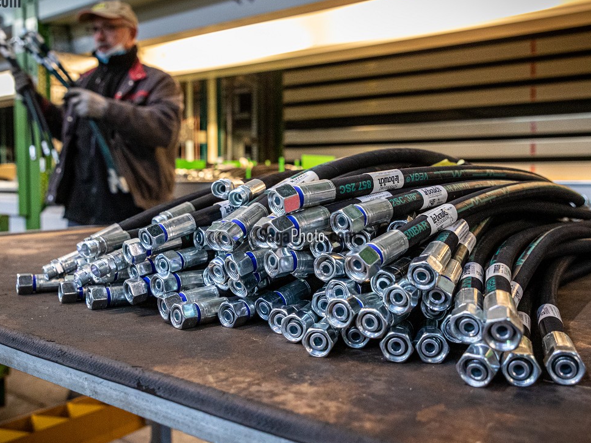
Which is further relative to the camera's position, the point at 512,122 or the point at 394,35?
the point at 512,122

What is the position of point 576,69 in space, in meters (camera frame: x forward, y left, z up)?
(3.42, -1.70, 0.92)

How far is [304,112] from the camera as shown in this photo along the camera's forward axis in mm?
4880

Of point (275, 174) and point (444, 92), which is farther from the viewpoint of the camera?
point (444, 92)

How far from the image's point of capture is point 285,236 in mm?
802

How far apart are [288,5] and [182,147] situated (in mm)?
2799

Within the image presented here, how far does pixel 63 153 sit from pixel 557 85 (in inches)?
114

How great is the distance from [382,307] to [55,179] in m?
2.36

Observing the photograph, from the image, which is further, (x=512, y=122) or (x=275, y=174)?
(x=512, y=122)

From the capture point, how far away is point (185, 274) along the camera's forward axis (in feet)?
3.14

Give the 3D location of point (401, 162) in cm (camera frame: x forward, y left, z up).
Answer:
(116, -22, 12)

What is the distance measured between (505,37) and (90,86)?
2.60 meters

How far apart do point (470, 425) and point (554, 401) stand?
0.39ft

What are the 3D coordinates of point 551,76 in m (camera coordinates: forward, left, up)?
(3.55, -1.61, 0.91)

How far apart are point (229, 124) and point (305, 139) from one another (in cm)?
95

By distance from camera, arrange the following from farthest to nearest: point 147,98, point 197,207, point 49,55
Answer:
point 147,98 → point 49,55 → point 197,207

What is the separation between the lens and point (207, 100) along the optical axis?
5.33 meters

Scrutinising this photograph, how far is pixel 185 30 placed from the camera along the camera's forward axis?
3400 millimetres

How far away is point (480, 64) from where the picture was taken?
3855 millimetres

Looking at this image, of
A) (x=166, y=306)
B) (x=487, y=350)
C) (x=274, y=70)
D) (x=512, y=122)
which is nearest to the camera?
(x=487, y=350)

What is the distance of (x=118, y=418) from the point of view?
79.9 inches

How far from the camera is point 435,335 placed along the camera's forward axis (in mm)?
716

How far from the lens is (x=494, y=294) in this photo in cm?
67
